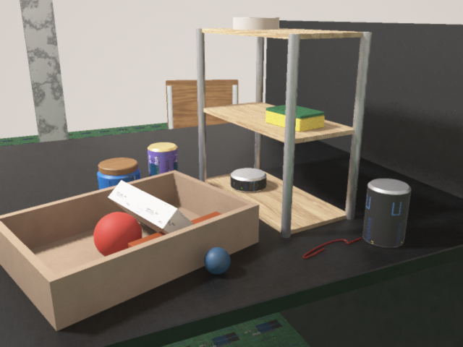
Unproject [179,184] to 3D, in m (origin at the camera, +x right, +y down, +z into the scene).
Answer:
(-0.112, 0.024, 0.990)

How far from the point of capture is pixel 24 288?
69.0cm

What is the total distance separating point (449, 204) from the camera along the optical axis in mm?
1021

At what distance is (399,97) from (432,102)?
0.351 ft

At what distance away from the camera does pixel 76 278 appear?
2.017ft

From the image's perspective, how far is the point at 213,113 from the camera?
1.05 meters

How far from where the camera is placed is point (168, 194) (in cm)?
100.2

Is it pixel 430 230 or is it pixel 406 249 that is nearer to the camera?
pixel 406 249

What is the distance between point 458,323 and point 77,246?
902 millimetres

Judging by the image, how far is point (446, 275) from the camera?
1.13m

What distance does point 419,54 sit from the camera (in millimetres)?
1111

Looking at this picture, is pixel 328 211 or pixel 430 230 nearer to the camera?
pixel 430 230

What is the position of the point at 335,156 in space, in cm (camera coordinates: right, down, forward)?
(30.7, -5.0, 136.8)

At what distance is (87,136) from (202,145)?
4.00 meters

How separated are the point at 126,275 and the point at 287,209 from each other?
32.3cm

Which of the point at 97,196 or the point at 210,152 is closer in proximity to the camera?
the point at 97,196

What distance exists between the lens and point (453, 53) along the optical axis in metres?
1.02
